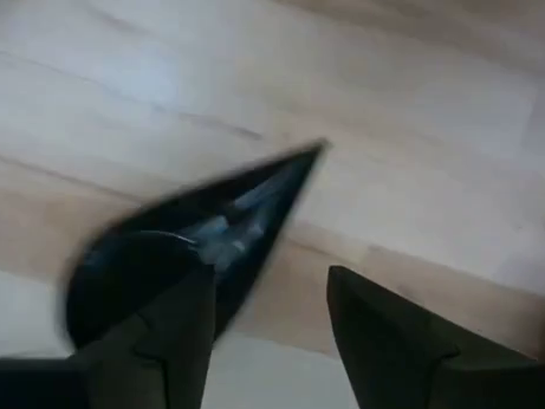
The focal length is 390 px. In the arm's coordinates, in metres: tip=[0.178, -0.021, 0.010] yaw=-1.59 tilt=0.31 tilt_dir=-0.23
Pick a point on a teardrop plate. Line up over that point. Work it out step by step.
Teardrop plate: at (211, 219)
Going straight down, the gripper lands at: (263, 266)
Offset right in the image ≈ -0.016 m
Offset up in the image ≈ 0.016 m
Image right, in the arm's axes = (cos(yaw), sin(yaw)) = (cos(-1.59), sin(-1.59)) = (-0.019, -1.000)
Image up, in the arm's axes = (-sin(yaw), cos(yaw)) = (1.000, -0.019)
Move = offset right × image right + offset up × image up = -0.016 × (-0.019, -1.000) + 0.016 × (1.000, -0.019) = (0.016, 0.016) m
Target = tip + move = (0.178, -0.021) + (0.016, 0.016) = (0.194, -0.005) m
Length of the move = √(0.016² + 0.016²) = 0.023 m
Lined up before the move (within 0.02 m)? 0.023 ≥ 0.02, so no
